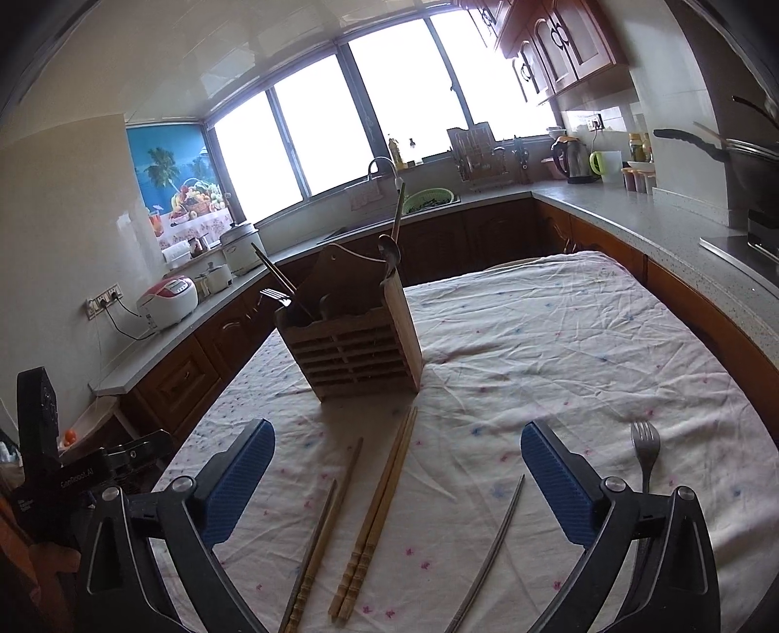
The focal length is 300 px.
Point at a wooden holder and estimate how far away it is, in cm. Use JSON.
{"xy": [369, 352], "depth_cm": 33.8}
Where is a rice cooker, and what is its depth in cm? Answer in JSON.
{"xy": [169, 300], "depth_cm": 105.6}
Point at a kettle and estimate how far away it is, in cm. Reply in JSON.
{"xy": [569, 152], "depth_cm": 107.1}
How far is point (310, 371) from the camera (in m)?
0.371
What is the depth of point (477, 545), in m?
0.175
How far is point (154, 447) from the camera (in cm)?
15.1
